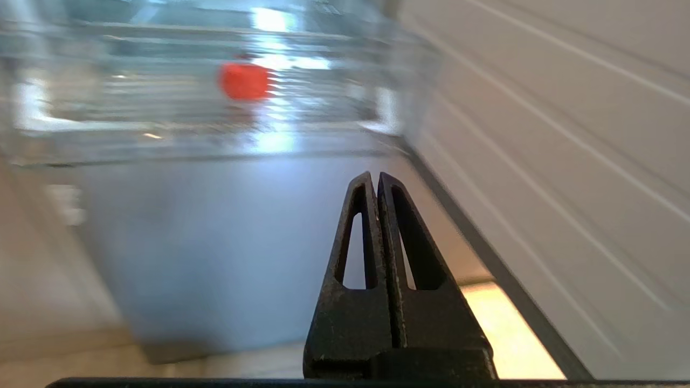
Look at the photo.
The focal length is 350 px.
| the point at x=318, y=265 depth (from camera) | 90.6 cm |
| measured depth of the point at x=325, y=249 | 87.0 cm |
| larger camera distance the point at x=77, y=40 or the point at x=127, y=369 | the point at x=127, y=369 |
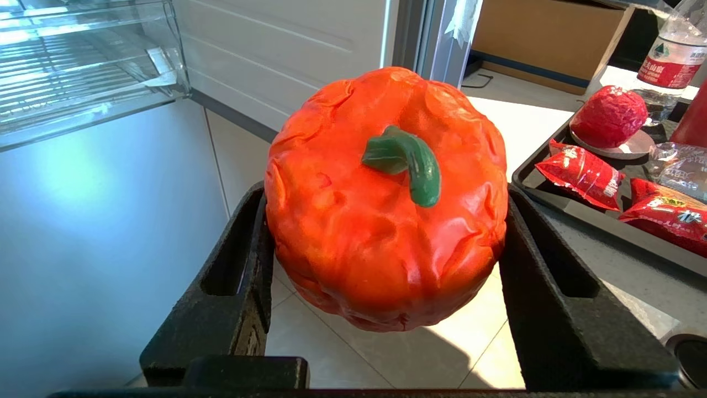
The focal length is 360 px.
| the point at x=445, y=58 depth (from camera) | 38.2 cm |
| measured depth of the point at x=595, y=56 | 60.1 cm |
